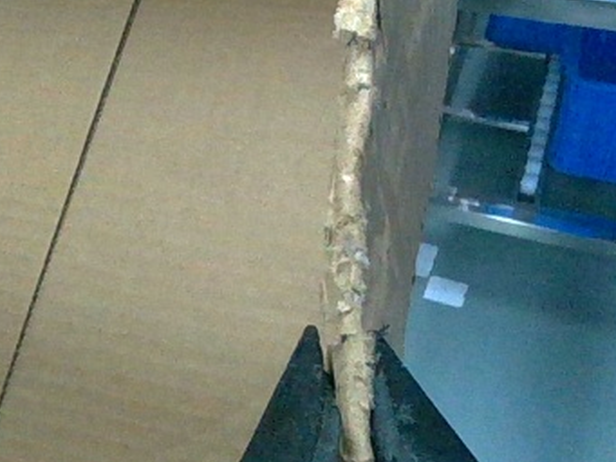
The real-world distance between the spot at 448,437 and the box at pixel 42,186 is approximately 11.0 inches.
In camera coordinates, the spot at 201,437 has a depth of 10.8 inches.
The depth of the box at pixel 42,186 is 12.6 inches.
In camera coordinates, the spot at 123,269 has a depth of 11.9 inches.
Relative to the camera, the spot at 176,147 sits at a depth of 12.5 inches.
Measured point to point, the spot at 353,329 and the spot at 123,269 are 9.0 inches apart.
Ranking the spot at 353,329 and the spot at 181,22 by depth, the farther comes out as the spot at 181,22.
